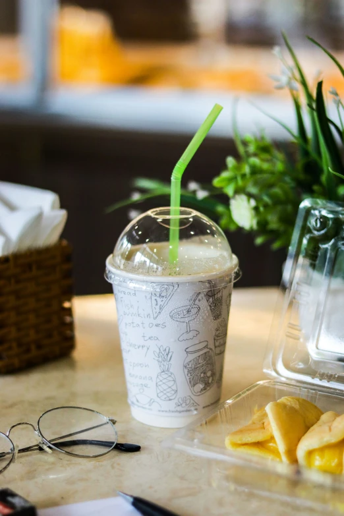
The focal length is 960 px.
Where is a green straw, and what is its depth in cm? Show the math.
Pixel: (179, 175)
Edge pixels: (170, 262), (215, 104)
Size in pixels = sqrt((215 - 170)^2 + (262 - 104)^2) = 164 px
Physical size ≈ 11.3 cm
Distance = focal length * physical size / size in pixels = 960 * 11.3 / 164 = 66.1 cm
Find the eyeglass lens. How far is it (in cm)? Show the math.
Pixel: (78, 431)
Edge pixels: (38, 421), (116, 440)
Size in pixels = sqrt((116 - 38)^2 + (440 - 421)^2) = 80 px
Physical size ≈ 5.4 cm
Distance = focal length * physical size / size in pixels = 960 * 5.4 / 80 = 64.8 cm
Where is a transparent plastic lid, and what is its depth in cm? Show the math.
Pixel: (155, 250)
Edge pixels: (113, 250), (230, 250)
Size in pixels = 230 - 113 = 117 px
Physical size ≈ 8.2 cm
Distance = focal length * physical size / size in pixels = 960 * 8.2 / 117 = 67.3 cm
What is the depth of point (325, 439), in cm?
57.2
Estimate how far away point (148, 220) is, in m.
0.683
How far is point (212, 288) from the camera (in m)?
0.649
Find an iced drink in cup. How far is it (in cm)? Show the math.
Pixel: (172, 314)
Edge pixels: (169, 207), (172, 427)
Size in pixels = sqrt((172 - 169)^2 + (427 - 207)^2) = 220 px
Physical size ≈ 14.9 cm
Distance = focal length * physical size / size in pixels = 960 * 14.9 / 220 = 65.0 cm
